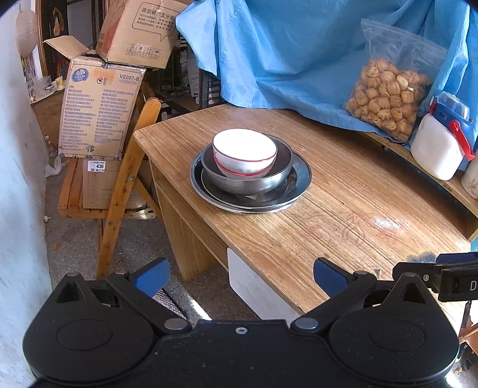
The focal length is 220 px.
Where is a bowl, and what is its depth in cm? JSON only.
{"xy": [241, 151], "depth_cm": 27.4}
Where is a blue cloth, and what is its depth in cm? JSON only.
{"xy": [298, 55], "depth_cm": 46.1}
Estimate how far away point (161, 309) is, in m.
0.065
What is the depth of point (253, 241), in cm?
26.8
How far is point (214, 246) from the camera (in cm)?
40.9
